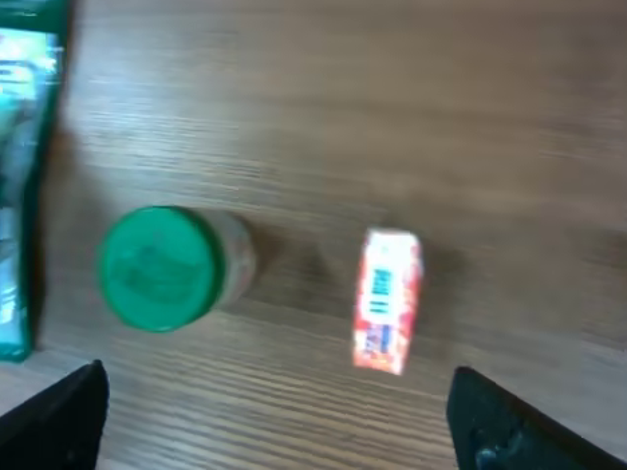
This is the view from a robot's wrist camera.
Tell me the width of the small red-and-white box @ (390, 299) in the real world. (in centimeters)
3.2
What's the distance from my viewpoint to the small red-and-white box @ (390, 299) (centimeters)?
22.4
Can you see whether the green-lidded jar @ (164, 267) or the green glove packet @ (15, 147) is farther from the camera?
green glove packet
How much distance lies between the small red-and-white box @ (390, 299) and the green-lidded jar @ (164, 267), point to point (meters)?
0.117
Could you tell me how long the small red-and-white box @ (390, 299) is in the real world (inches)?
2.9
